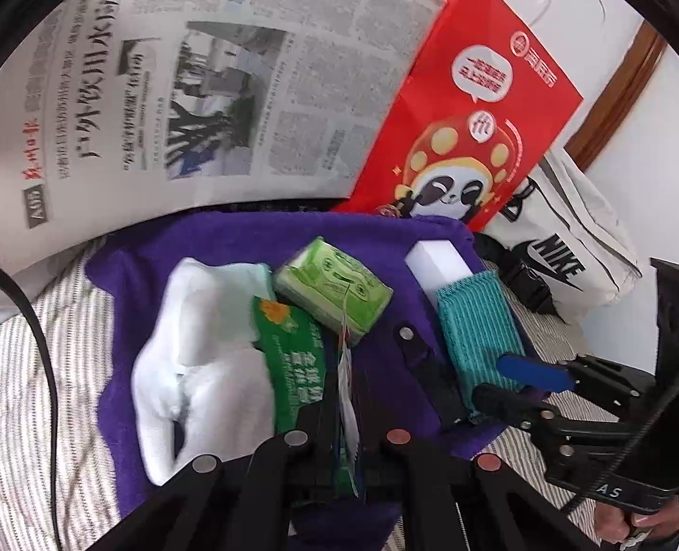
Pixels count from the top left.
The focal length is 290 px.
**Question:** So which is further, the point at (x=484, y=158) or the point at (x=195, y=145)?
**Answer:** The point at (x=484, y=158) is deeper.

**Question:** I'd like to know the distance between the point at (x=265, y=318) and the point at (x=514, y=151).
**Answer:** Around 30.4 cm.

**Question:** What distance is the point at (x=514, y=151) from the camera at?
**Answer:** Depth: 26.2 cm.

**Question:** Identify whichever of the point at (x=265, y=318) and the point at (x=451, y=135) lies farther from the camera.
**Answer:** The point at (x=451, y=135) is further.

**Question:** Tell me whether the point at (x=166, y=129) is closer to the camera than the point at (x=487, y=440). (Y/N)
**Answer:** Y.

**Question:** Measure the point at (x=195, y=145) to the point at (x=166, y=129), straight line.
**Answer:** I get 2.3 cm.

